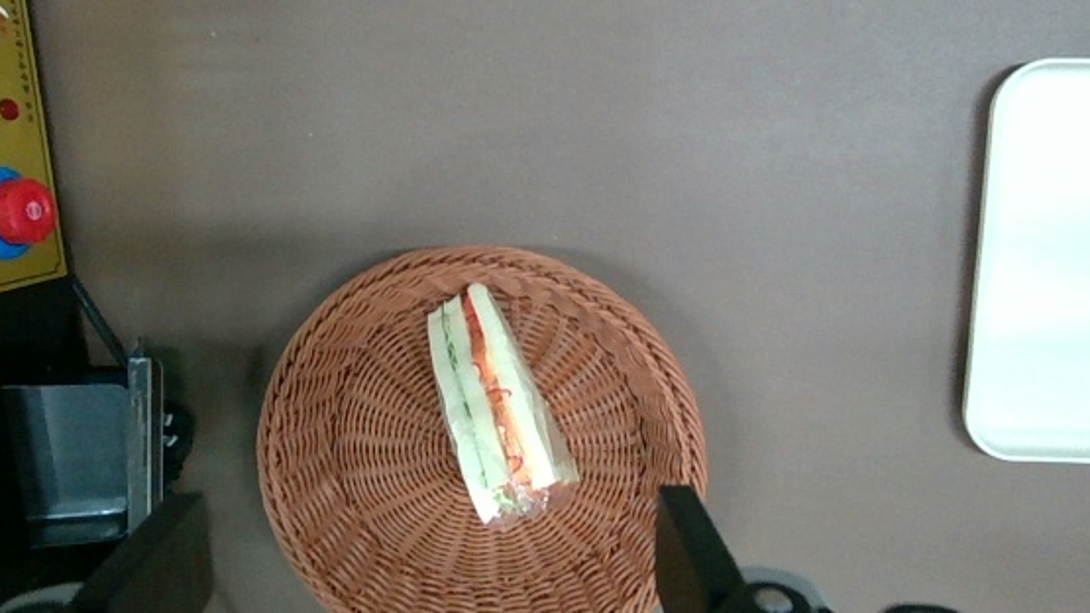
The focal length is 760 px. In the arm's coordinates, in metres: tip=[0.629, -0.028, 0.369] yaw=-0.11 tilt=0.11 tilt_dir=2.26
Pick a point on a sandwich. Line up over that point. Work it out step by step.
Sandwich: at (495, 403)
Where the gripper would land: (556, 288)
Gap right in the image ~ -0.033 m
Gap up in the image ~ -0.062 m
Image right, in the arm's axes = (cos(yaw), sin(yaw)) = (cos(-0.11), sin(-0.11)) = (0.994, -0.110)
Image up, in the arm's axes = (-sin(yaw), cos(yaw)) = (0.110, 0.994)
Move = gap right * image right + gap up * image up = -0.033 * (0.994, -0.110) + (-0.062) * (0.110, 0.994) = (-0.040, -0.058) m
Goal = tip + move = (0.629, -0.028) + (-0.040, -0.058) = (0.589, -0.086) m
Distance to move = sqrt((-0.040)**2 + (-0.058)**2) = 0.070 m
Lined up already (within 0.02 m)? 0.070 >= 0.02, so no
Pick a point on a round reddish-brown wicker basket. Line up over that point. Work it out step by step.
Round reddish-brown wicker basket: at (368, 492)
Where the gripper would land: (556, 288)
Gap right in the image ~ -0.137 m
Gap up in the image ~ -0.152 m
Image right, in the arm's axes = (cos(yaw), sin(yaw)) = (cos(-0.11), sin(-0.11)) = (0.994, -0.110)
Image up, in the arm's axes = (-sin(yaw), cos(yaw)) = (0.110, 0.994)
Move = gap right * image right + gap up * image up = -0.137 * (0.994, -0.110) + (-0.152) * (0.110, 0.994) = (-0.153, -0.136) m
Goal = tip + move = (0.629, -0.028) + (-0.153, -0.136) = (0.476, -0.164) m
Distance to move = sqrt((-0.153)**2 + (-0.136)**2) = 0.205 m
Lined up already (within 0.02 m)? 0.205 >= 0.02, so no
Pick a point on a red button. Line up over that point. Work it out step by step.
Red button: at (24, 213)
Where the gripper would land: (556, 288)
Gap right in the image ~ -0.328 m
Gap up in the image ~ 0.049 m
Image right, in the arm's axes = (cos(yaw), sin(yaw)) = (cos(-0.11), sin(-0.11)) = (0.994, -0.110)
Image up, in the arm's axes = (-sin(yaw), cos(yaw)) = (0.110, 0.994)
Move = gap right * image right + gap up * image up = -0.328 * (0.994, -0.110) + 0.049 * (0.110, 0.994) = (-0.321, 0.085) m
Goal = tip + move = (0.629, -0.028) + (-0.321, 0.085) = (0.308, 0.057) m
Distance to move = sqrt((-0.321)**2 + 0.085**2) = 0.332 m
Lined up already (within 0.02 m)? 0.332 >= 0.02, so no
